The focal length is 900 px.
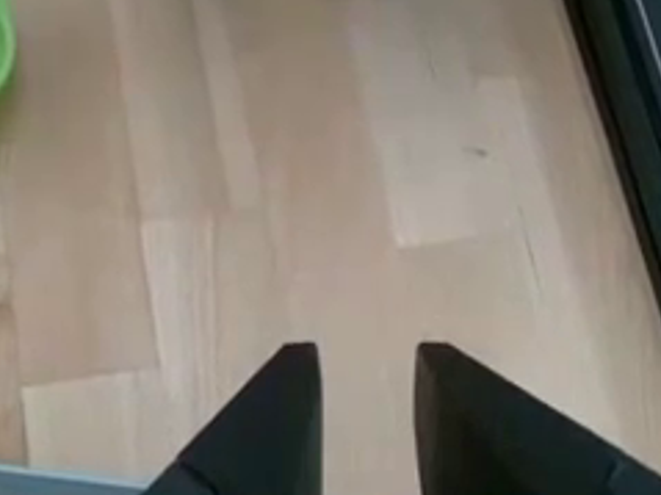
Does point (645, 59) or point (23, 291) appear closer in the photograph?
point (23, 291)

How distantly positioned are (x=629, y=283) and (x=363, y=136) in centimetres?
11.8

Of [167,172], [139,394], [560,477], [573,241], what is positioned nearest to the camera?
[560,477]

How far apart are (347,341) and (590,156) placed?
13.0 centimetres

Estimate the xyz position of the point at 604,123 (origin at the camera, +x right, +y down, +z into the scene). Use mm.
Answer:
(112, -52, 376)

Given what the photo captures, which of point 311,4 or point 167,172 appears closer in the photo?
point 167,172

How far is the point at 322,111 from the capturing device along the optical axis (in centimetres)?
34.9

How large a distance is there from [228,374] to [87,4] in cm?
15.2

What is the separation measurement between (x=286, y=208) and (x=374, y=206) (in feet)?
0.112

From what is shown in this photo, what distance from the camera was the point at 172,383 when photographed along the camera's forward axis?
306 mm

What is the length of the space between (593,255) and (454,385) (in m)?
0.280

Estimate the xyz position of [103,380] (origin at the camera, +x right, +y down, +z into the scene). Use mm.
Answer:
(-77, 45, 301)

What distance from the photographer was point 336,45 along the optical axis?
0.359 meters

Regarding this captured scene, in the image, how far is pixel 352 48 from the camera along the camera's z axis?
36.0 centimetres

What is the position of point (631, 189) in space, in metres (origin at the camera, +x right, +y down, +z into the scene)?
(0.120, -0.023, 0.366)

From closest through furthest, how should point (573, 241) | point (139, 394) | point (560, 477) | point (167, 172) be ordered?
1. point (560, 477)
2. point (139, 394)
3. point (167, 172)
4. point (573, 241)

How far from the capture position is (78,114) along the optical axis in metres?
0.326

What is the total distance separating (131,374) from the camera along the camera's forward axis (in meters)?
0.303

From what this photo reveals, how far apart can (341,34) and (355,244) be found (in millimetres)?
88

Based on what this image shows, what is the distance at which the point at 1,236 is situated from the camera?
30.7 cm

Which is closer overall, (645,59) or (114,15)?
(114,15)

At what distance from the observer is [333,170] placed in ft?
1.124

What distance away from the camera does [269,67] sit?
1.147ft
